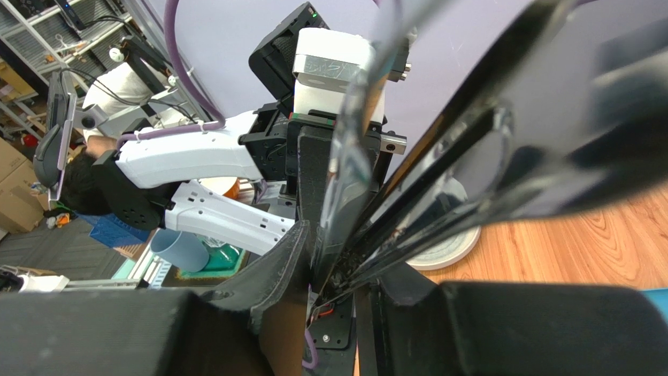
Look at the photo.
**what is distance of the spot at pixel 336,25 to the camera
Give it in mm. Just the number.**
583

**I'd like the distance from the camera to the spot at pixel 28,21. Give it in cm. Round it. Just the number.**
323

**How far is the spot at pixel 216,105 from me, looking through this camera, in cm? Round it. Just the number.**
73

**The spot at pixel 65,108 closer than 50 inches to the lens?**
Yes.

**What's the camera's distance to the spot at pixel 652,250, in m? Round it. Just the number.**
0.48

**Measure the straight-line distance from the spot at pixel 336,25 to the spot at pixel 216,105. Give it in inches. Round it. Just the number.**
12

